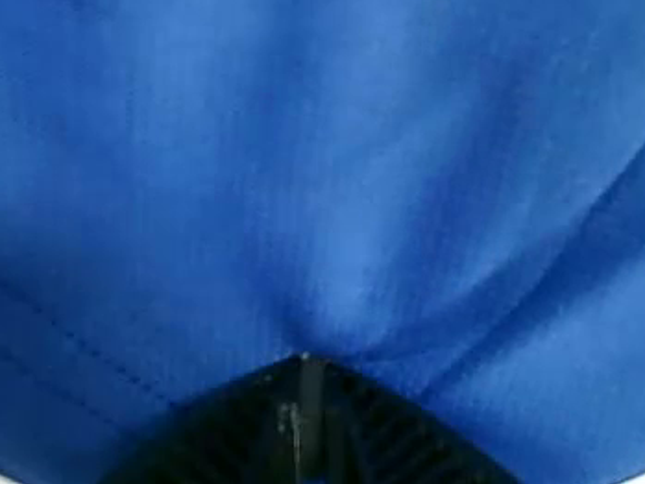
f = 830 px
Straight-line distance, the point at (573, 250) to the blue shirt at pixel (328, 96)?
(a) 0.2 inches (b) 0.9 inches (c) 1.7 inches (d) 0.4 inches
(c)
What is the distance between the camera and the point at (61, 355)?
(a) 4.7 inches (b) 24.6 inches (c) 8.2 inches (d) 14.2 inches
(a)
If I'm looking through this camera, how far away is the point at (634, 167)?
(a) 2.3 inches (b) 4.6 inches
(b)
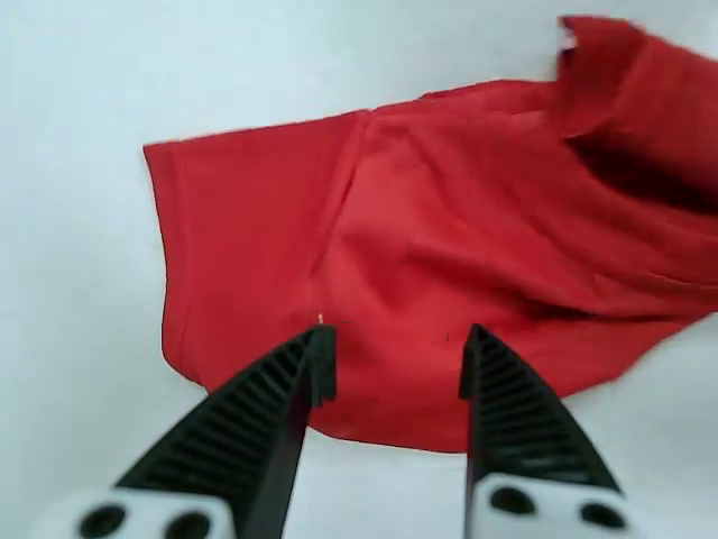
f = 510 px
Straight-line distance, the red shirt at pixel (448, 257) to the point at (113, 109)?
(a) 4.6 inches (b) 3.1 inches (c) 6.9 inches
(c)
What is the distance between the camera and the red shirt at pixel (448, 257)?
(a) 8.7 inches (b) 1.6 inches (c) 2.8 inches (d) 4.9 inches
(a)
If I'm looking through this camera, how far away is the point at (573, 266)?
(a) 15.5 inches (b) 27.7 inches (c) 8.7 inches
(c)
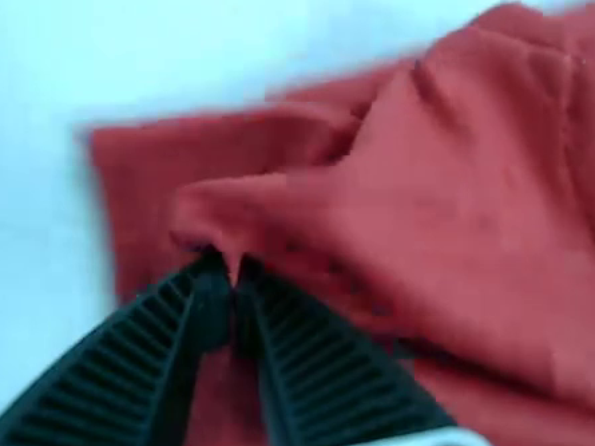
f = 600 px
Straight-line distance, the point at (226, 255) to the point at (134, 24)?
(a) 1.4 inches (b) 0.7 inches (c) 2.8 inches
(c)
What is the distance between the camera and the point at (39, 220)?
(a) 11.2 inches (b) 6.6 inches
(b)
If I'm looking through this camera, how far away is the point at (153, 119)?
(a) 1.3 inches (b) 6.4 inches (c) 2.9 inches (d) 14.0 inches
(b)
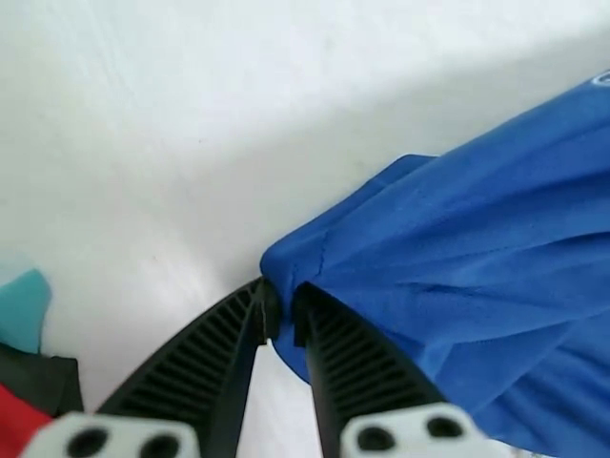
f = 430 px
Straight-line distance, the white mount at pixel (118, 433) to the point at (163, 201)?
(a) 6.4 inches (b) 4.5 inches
(b)
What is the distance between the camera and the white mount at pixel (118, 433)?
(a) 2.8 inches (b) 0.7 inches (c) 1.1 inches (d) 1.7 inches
(a)
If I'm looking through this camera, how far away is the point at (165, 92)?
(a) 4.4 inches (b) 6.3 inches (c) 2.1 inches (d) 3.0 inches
(b)
